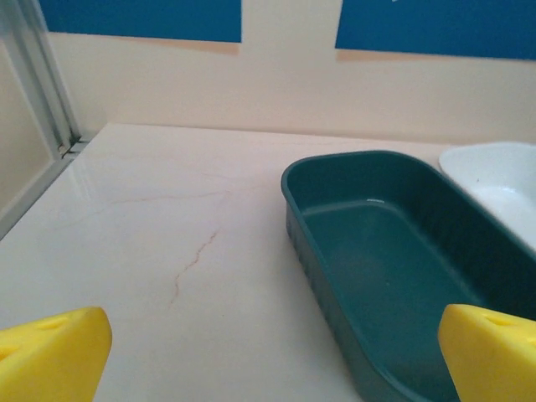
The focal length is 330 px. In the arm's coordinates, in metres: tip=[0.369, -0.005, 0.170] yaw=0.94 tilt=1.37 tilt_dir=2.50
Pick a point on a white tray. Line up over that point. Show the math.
White tray: pixel (496, 172)
Going straight down, the gripper lands: below the picture
Error right in the picture ≈ 0.283 m
Error up in the picture ≈ 0.289 m
Picture right, in the arm's axes = (cos(yaw), sin(yaw)) = (cos(0.94), sin(0.94)) = (0.590, 0.808)
Picture up, in the arm's axes = (-sin(yaw), cos(yaw)) = (-0.808, 0.590)
Move = error right × picture right + error up × picture up = 0.283 × (0.590, 0.808) + 0.289 × (-0.808, 0.590) = (-0.067, 0.399) m
Goal = tip + move = (0.369, -0.005) + (-0.067, 0.399) = (0.302, 0.394) m
Length of the move = √((-0.067)² + 0.399²) = 0.405 m
Lined up to begin with (within 0.02 m)? 0.405 ≥ 0.02, so no
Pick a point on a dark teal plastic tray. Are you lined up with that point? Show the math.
Dark teal plastic tray: pixel (395, 246)
Going straight down, the gripper lands: below the picture
Error right in the picture ≈ 0.133 m
Error up in the picture ≈ 0.181 m
Picture right, in the arm's axes = (cos(yaw), sin(yaw)) = (cos(0.94), sin(0.94)) = (0.590, 0.808)
Picture up, in the arm's axes = (-sin(yaw), cos(yaw)) = (-0.808, 0.590)
Move = error right × picture right + error up × picture up = 0.133 × (0.590, 0.808) + 0.181 × (-0.808, 0.590) = (-0.068, 0.214) m
Goal = tip + move = (0.369, -0.005) + (-0.068, 0.214) = (0.301, 0.209) m
Length of the move = √((-0.068)² + 0.214²) = 0.225 m
Lined up (within 0.02 m)? 0.225 ≥ 0.02, so no
